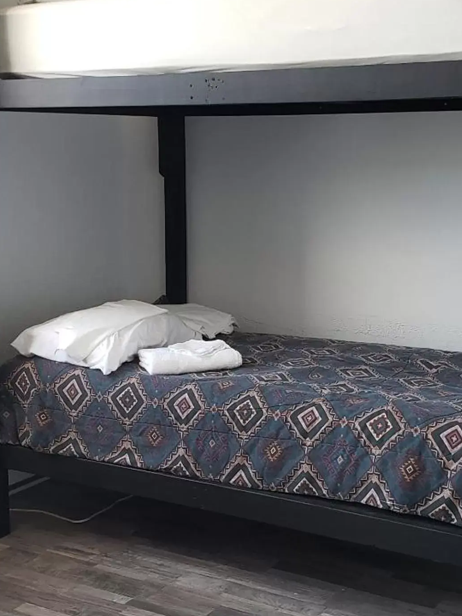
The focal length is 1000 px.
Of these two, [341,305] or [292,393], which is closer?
[292,393]

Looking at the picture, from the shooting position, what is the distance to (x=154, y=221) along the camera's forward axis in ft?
12.8

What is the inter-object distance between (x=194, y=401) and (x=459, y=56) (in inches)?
45.3

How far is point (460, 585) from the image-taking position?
8.83ft

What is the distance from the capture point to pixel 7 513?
3.11 metres

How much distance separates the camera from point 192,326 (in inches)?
130

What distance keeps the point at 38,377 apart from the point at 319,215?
1156mm

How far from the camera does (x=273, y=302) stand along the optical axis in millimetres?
3670

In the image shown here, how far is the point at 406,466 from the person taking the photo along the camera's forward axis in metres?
2.39

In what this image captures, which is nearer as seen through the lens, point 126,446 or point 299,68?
point 299,68

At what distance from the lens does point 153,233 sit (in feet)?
12.8

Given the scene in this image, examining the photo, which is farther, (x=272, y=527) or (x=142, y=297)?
(x=142, y=297)

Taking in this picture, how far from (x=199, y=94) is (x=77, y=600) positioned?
135 cm

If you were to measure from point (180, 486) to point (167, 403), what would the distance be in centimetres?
23

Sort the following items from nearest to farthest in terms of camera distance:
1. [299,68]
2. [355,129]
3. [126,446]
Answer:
1. [299,68]
2. [126,446]
3. [355,129]

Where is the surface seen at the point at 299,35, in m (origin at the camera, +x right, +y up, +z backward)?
(0.16, 0.62, -2.32)

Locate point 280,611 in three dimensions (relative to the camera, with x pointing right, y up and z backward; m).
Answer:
(0.13, -0.79, -2.56)

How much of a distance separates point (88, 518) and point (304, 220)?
1.27 meters

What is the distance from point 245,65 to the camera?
2.43m

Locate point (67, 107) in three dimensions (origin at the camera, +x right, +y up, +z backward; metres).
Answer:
(-0.44, 0.54, -2.77)

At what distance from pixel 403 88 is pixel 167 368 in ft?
3.56

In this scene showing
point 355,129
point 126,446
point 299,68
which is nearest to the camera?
point 299,68

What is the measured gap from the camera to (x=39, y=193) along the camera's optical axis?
3.51 m
